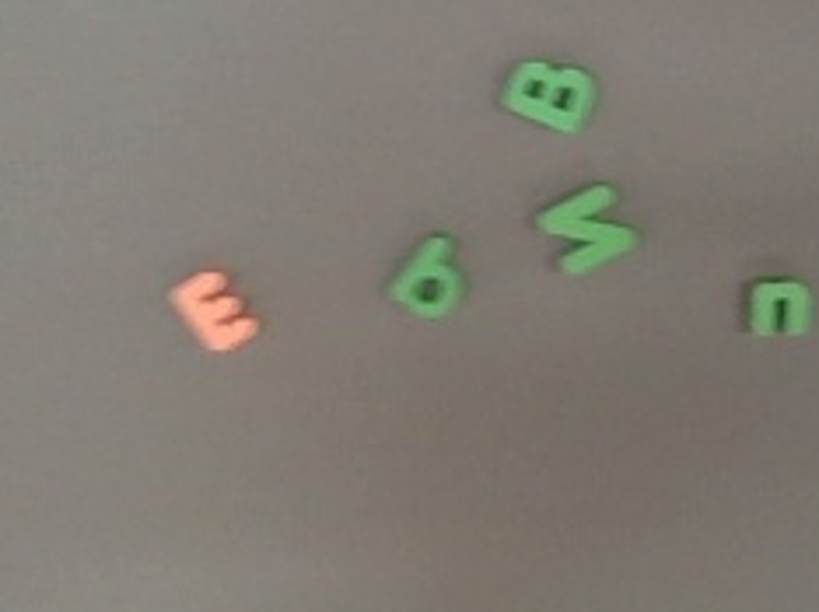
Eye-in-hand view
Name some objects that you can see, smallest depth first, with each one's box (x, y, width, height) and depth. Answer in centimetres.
- green letter: [500, 59, 98, 74], 54.1 cm
- orange letter: [168, 269, 91, 84], 55.4 cm
- green letter: [539, 185, 101, 88], 56.1 cm
- green letter: [388, 234, 78, 84], 56.4 cm
- green letter: [746, 276, 70, 60], 57.8 cm

